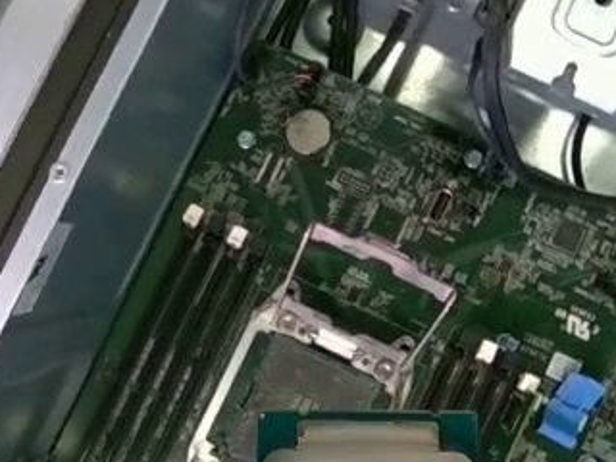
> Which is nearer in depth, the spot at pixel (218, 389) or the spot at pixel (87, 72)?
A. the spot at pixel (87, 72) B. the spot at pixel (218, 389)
A
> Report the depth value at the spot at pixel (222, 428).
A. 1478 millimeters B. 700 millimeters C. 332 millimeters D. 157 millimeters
C
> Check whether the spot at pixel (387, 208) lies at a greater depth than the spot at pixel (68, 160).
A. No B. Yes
B
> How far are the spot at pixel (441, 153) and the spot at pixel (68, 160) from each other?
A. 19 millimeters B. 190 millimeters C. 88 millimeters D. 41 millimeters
B
